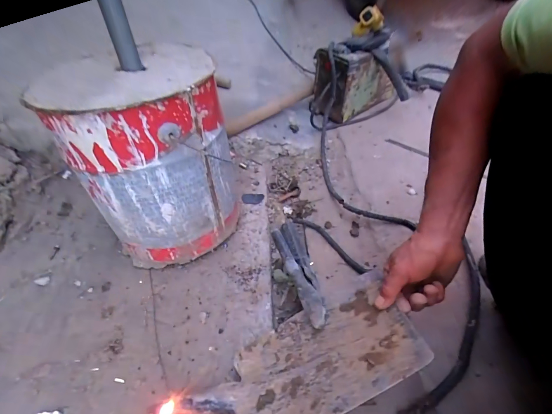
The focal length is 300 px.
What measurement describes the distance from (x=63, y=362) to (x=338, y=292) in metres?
0.48

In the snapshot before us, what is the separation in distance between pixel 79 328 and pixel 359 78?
90.9 centimetres

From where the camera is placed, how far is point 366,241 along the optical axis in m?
0.67

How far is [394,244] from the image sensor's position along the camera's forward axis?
0.65 m

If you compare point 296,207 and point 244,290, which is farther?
point 296,207

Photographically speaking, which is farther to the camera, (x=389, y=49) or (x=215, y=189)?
(x=389, y=49)

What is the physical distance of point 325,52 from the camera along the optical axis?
2.787ft

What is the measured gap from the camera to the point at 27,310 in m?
0.58

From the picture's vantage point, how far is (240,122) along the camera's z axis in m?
0.85

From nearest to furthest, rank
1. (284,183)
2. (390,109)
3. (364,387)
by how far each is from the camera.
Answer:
(364,387) → (284,183) → (390,109)

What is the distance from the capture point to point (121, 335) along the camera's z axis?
0.55 metres

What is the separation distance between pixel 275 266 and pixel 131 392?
335 mm

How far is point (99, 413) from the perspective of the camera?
468 mm

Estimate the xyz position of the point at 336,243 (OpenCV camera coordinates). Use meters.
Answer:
(0.132, 0.081, 0.668)

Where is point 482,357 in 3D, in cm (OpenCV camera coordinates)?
(32.8, 23.9, 48.1)

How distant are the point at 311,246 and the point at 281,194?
18.0cm

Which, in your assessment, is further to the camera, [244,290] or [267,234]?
[267,234]

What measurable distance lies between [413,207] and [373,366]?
0.44 m

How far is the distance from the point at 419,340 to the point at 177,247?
0.43 metres

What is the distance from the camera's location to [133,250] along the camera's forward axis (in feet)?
2.00

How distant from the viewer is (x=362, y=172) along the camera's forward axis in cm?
80.9

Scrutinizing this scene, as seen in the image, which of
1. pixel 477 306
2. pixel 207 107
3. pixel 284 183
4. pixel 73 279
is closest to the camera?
pixel 207 107

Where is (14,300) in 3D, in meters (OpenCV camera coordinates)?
(-0.519, 0.185, 0.601)
